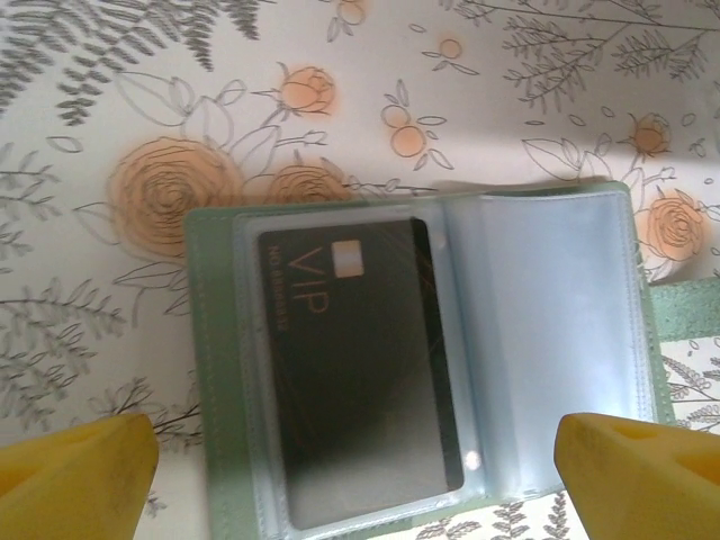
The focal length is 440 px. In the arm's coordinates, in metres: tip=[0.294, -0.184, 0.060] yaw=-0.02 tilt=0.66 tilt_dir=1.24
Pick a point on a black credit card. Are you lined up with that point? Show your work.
Black credit card: pixel (368, 430)
Going straight down, the gripper lands at: (343, 409)
Error right in the picture ≈ 0.007 m
Error up in the picture ≈ -0.007 m
Picture right, in the arm's axes = (cos(yaw), sin(yaw)) = (cos(-0.02), sin(-0.02)) = (1.000, -0.020)
Picture up, in the arm's axes = (-sin(yaw), cos(yaw)) = (0.020, 1.000)
Move = error right * picture right + error up * picture up = 0.007 * (1.000, -0.020) + (-0.007) * (0.020, 1.000) = (0.007, -0.007) m
New position = tip + move = (0.294, -0.184) + (0.007, -0.007) = (0.301, -0.191) m
Distance to move = sqrt(0.007^2 + (-0.007)^2) = 0.010 m
Lined up (within 0.02 m)? 0.010 < 0.02, so yes
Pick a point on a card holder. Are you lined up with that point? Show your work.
Card holder: pixel (541, 306)
Going straight down, the gripper lands at: (343, 409)
Error right in the picture ≈ 0.068 m
Error up in the picture ≈ 0.030 m
Picture right, in the arm's axes = (cos(yaw), sin(yaw)) = (cos(-0.02), sin(-0.02)) = (1.000, -0.020)
Picture up, in the arm's axes = (-sin(yaw), cos(yaw)) = (0.020, 1.000)
Move = error right * picture right + error up * picture up = 0.068 * (1.000, -0.020) + 0.030 * (0.020, 1.000) = (0.069, 0.029) m
New position = tip + move = (0.294, -0.184) + (0.069, 0.029) = (0.363, -0.155) m
Distance to move = sqrt(0.069^2 + 0.029^2) = 0.075 m
Lined up (within 0.02 m)? 0.075 >= 0.02, so no
